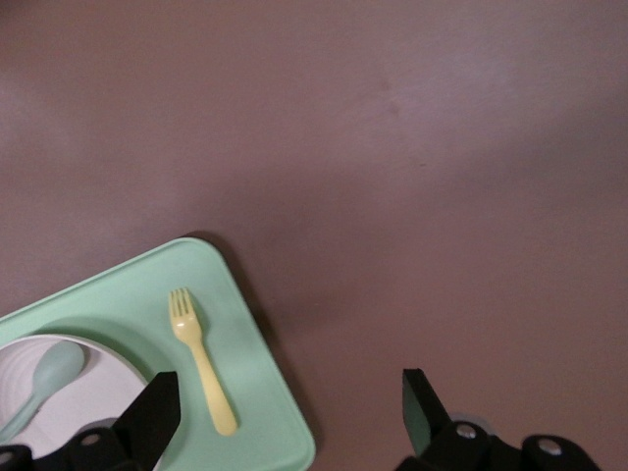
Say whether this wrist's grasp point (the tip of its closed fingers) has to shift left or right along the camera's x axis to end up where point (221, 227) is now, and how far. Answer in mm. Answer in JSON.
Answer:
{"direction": "left", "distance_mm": 75}

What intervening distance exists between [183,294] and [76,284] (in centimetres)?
10.8

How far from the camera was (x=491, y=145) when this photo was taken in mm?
311

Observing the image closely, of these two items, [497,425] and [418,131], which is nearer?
[418,131]

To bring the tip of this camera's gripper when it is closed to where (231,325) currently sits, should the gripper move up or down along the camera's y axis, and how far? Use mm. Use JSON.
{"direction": "down", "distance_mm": 24}

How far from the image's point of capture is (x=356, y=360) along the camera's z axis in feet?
1.19

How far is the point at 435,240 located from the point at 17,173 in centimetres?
38.3

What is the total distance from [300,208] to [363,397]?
196 mm

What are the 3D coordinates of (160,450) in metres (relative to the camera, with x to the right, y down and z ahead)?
(-0.054, 0.074, 0.131)

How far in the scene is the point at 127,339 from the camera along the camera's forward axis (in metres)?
0.37

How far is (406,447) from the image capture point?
0.38m

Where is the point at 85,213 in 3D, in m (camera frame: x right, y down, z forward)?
(-0.213, -0.022, 0.348)

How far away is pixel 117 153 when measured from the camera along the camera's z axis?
334 mm

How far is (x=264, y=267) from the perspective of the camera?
348 millimetres

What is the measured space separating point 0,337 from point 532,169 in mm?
520

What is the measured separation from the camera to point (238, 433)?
38.5 centimetres

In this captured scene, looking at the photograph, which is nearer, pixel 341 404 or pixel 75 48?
pixel 75 48

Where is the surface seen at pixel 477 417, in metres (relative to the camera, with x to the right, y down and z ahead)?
(0.157, 0.176, 0.367)

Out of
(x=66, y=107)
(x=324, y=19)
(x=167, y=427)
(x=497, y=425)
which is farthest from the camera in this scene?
(x=497, y=425)

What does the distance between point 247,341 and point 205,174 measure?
16.1 cm

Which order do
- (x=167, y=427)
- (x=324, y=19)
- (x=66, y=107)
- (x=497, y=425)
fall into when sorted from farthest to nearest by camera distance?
1. (x=497, y=425)
2. (x=66, y=107)
3. (x=324, y=19)
4. (x=167, y=427)

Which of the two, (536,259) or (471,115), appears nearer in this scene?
(471,115)

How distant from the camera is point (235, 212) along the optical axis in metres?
0.34

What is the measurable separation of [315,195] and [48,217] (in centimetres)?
25.1

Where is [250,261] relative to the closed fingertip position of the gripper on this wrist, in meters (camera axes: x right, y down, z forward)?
(-0.049, -0.037, 0.183)

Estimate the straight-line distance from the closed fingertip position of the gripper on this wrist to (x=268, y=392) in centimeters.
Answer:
23.0

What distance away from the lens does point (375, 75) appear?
1.003ft
